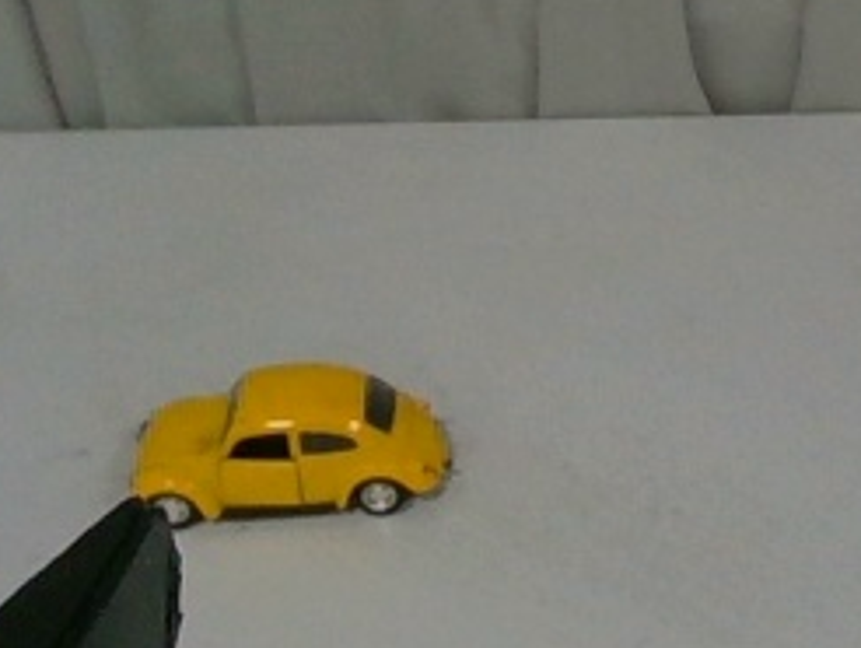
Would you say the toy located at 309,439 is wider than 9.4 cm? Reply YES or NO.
NO
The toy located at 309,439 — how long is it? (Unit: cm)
9.9 cm
